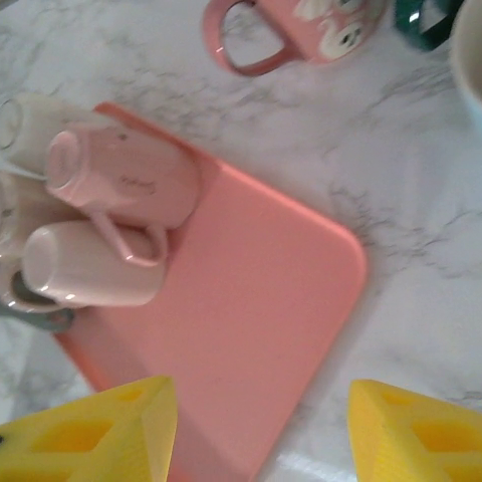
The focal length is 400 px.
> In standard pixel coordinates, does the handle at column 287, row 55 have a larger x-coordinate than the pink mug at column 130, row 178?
Yes.
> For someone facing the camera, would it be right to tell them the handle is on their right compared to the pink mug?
No.
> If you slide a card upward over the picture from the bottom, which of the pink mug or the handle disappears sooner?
The pink mug.
